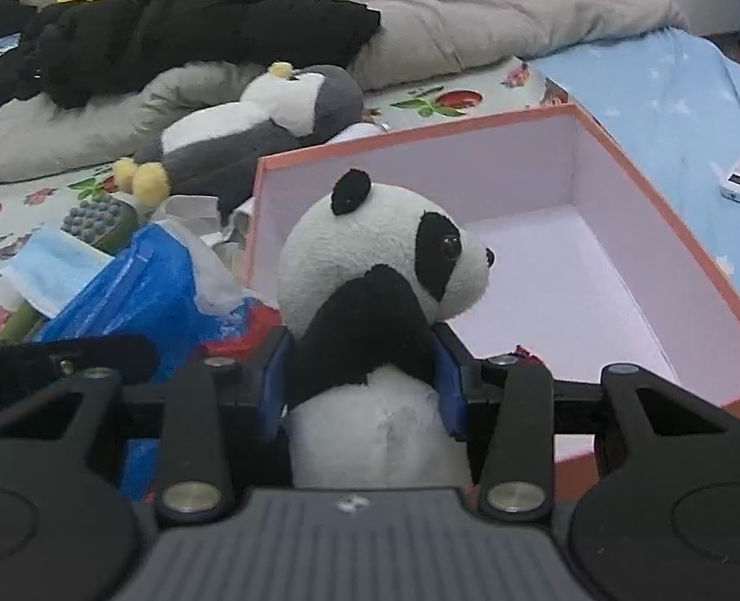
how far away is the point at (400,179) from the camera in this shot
About 51.2cm
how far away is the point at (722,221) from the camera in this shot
About 49.6cm
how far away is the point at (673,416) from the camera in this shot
About 7.9cm
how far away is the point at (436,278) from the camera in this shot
About 13.2cm
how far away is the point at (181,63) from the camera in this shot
About 75.1cm
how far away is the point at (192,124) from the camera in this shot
About 58.8cm
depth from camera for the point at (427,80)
About 80.1cm
